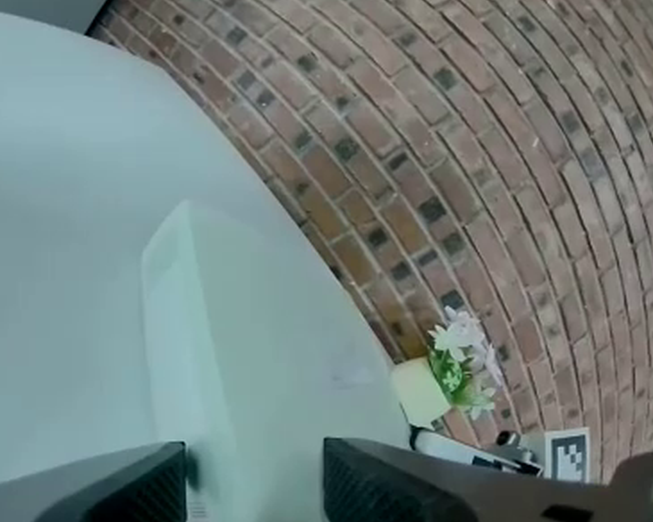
1. What distance separates the point at (271, 120) from the camera? Roughly is fine. Say it as you would aloud.
five hundred forty-two millimetres
2. What distance separates the point at (381, 315) from the camera? Roughly is fine. Say it as you would aloud.
five hundred ninety-one millimetres
3. What distance separates the point at (457, 304) from the camera? Roughly is fine. Say it as you would aloud.
five hundred sixty-three millimetres
